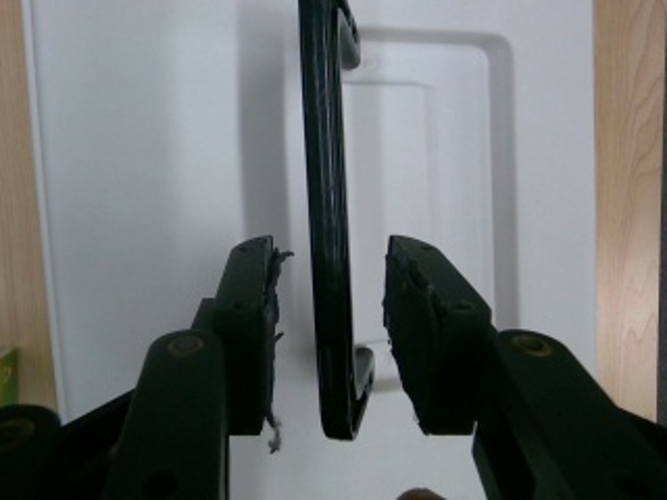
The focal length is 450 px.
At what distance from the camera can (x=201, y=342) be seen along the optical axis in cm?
6.9

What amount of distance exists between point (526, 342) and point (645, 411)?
379mm

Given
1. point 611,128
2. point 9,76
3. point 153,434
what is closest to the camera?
point 153,434

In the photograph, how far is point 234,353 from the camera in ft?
0.242

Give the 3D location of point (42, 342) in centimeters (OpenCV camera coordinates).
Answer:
(-16.3, 5.2, 23.9)

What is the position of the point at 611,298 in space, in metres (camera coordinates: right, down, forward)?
(0.205, 0.036, 0.353)

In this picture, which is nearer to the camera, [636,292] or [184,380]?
[184,380]

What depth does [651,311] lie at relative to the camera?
364 millimetres

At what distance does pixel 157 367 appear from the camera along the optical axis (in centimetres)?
6.3

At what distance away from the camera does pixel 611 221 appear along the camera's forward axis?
1.147 ft

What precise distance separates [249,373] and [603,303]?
34.9 centimetres

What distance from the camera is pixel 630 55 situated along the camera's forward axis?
346 mm

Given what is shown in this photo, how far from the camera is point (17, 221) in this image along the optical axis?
0.762ft

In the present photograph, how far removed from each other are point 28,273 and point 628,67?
423mm

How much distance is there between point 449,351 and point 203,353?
0.040 m

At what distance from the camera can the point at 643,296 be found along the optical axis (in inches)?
14.24

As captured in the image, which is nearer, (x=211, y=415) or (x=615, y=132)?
(x=211, y=415)
